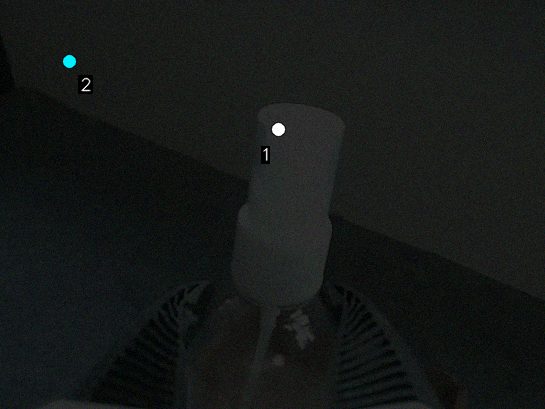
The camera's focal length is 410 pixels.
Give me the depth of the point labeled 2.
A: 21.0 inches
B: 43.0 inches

A

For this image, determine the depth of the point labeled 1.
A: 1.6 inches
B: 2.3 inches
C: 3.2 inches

C

